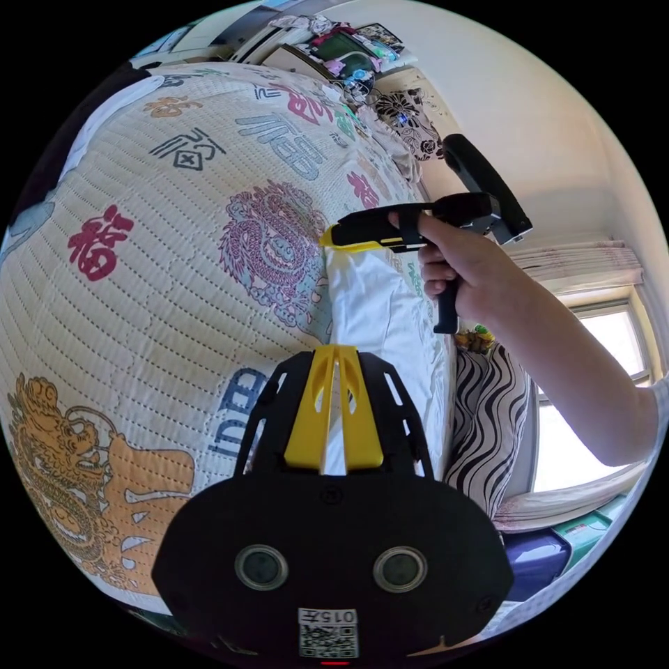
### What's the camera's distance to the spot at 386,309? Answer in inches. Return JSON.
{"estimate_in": 14.0}

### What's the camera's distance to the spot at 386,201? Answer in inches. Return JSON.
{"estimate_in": 20.4}

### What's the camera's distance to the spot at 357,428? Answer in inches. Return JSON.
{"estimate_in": 2.8}

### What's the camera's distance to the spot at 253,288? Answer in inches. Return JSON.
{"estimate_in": 6.8}

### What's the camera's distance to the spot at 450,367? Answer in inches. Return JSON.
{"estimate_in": 35.5}

